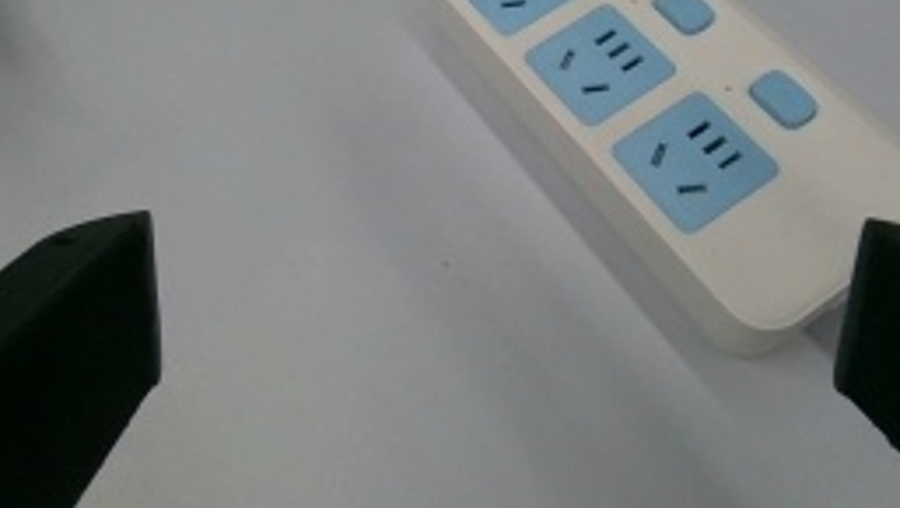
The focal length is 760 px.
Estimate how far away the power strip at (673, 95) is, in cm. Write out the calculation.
Real size ~ 7.2 cm
Opposite edges: (576, 180), (756, 23)
Size in pixels = sqrt((756 - 576)**2 + (180 - 23)**2) = 239 px
Depth = focal length * real size / size in pixels = 760 * 7.2 / 239 = 22.9 cm
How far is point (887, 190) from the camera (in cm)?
20.1
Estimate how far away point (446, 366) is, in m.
0.23
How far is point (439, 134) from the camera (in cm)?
26.4
